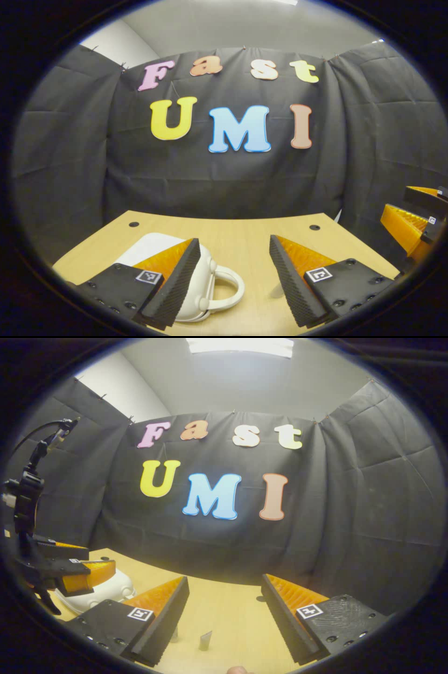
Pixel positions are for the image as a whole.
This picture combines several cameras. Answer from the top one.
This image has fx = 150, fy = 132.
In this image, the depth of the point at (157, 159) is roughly 768 mm.
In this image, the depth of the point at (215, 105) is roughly 713 mm.
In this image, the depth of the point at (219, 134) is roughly 720 mm.
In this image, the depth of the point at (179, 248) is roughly 108 mm.
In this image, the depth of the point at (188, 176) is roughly 760 mm.
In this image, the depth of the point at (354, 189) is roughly 630 mm.
